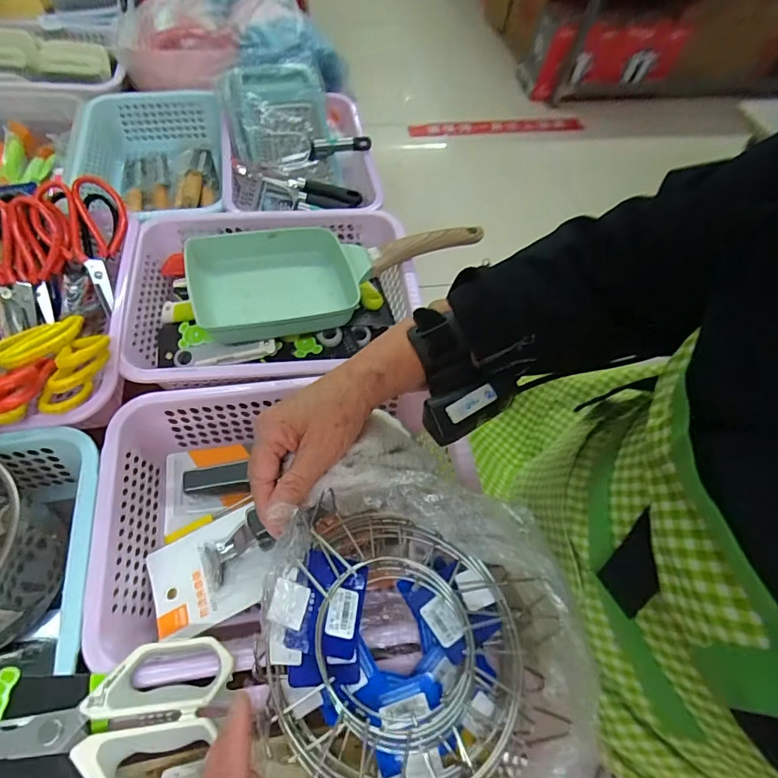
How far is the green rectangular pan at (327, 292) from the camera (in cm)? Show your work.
Opposite edges: (186, 268), (483, 236)
True span ≈ 36.0 cm
Span in the image = sqrt((483 - 186)^2 + (268 - 236)^2) = 299 px
Focal length ≈ 460 px
Distance = focal length * true span / span in the image = 460 * 36.0 / 299 = 55.4 cm
